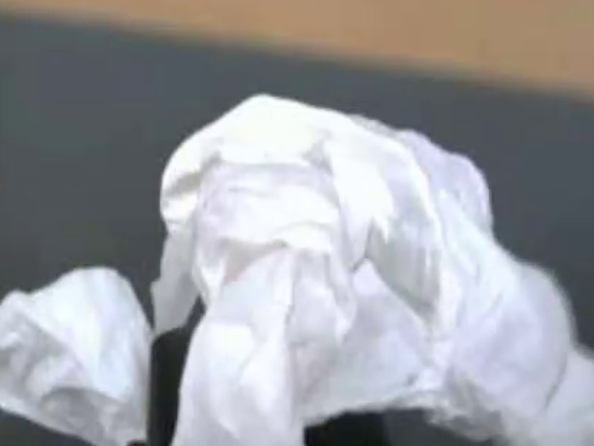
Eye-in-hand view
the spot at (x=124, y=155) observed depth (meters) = 0.214
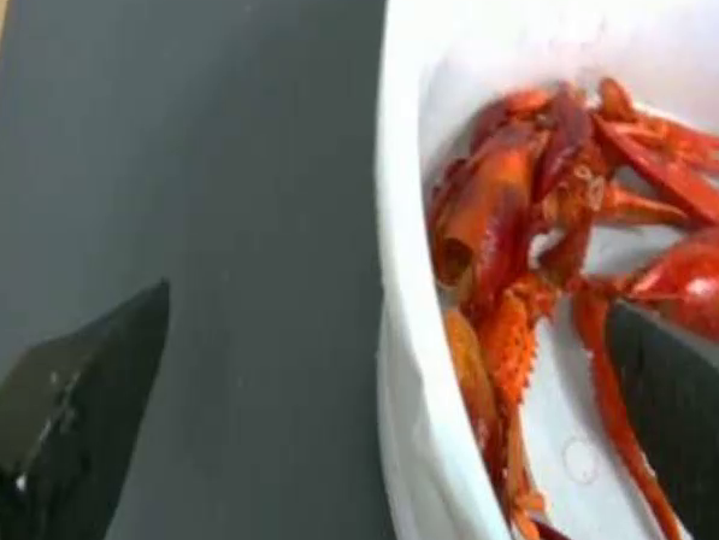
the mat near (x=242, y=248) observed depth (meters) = 0.178
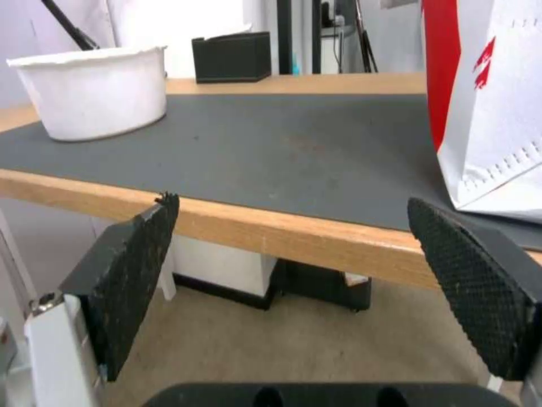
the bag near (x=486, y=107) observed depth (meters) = 0.196
